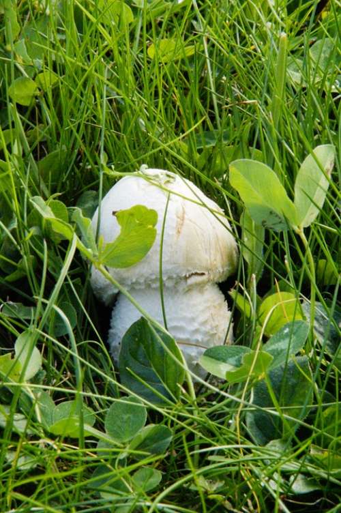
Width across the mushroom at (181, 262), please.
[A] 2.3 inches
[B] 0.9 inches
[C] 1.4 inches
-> A
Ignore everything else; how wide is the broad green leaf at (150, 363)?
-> 1.0 inches.
